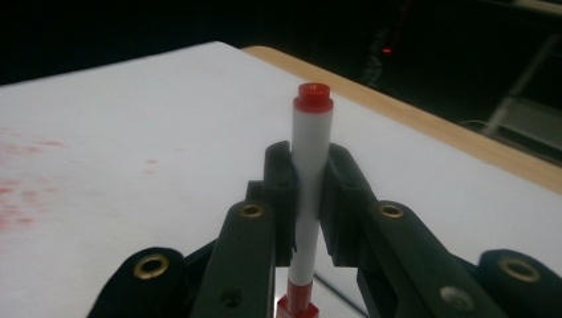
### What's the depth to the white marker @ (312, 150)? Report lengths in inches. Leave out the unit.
3.3

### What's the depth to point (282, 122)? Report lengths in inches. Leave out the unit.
11.5

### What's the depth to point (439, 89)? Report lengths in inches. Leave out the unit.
59.9

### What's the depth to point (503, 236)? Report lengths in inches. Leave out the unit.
8.2

